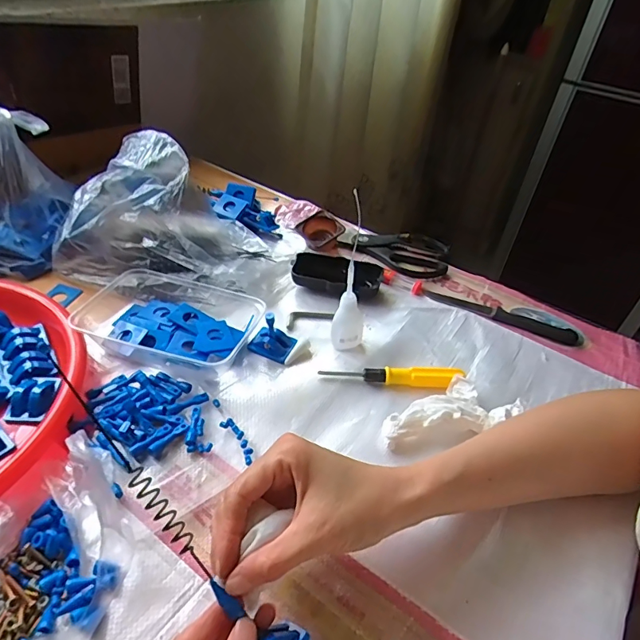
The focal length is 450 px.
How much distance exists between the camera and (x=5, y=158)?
50.2 cm

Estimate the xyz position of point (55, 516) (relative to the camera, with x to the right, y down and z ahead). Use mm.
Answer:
(-191, 142, 327)

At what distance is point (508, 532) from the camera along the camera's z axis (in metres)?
0.354

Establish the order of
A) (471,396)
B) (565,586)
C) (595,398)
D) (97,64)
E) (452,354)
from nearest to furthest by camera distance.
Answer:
1. (565,586)
2. (595,398)
3. (471,396)
4. (452,354)
5. (97,64)

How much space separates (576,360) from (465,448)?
10.62 inches

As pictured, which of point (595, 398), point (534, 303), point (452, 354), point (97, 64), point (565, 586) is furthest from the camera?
point (97, 64)

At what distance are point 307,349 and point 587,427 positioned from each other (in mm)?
259

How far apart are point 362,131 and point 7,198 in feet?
3.399

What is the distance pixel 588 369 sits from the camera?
500mm

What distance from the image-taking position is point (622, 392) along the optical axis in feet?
1.239

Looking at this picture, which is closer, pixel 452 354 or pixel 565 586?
pixel 565 586

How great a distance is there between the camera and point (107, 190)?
0.545 meters

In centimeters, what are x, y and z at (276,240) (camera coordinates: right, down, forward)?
(-6.2, -11.2, 64.3)

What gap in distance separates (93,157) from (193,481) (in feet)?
2.150

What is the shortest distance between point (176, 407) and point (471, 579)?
0.891 feet

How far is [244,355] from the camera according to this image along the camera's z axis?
1.555 feet

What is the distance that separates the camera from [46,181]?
0.540m

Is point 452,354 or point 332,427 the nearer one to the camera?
point 332,427

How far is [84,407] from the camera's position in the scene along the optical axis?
15.78 inches

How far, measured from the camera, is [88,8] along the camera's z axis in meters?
0.700

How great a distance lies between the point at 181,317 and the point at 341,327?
0.174 m

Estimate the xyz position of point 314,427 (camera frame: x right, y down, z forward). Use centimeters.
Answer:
(-0.5, 9.7, 40.9)
